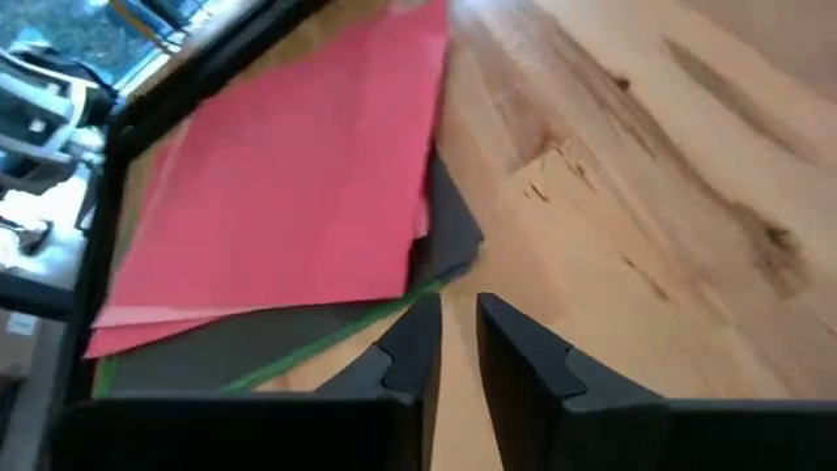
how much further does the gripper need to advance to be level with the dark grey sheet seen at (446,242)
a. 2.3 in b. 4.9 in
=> b. 4.9 in
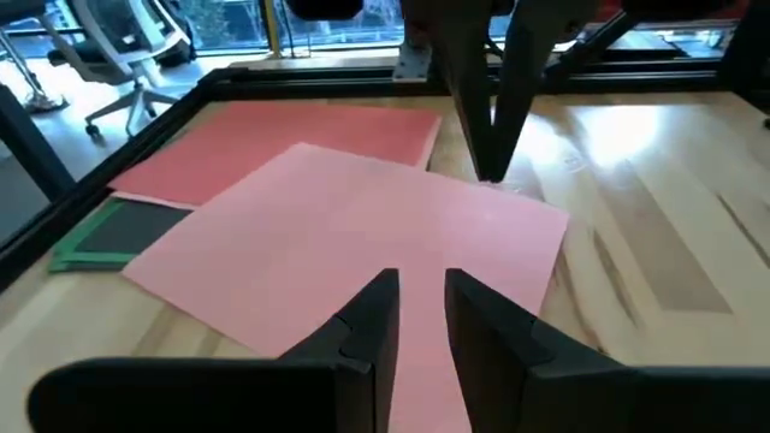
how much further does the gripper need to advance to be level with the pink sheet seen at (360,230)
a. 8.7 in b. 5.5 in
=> a. 8.7 in
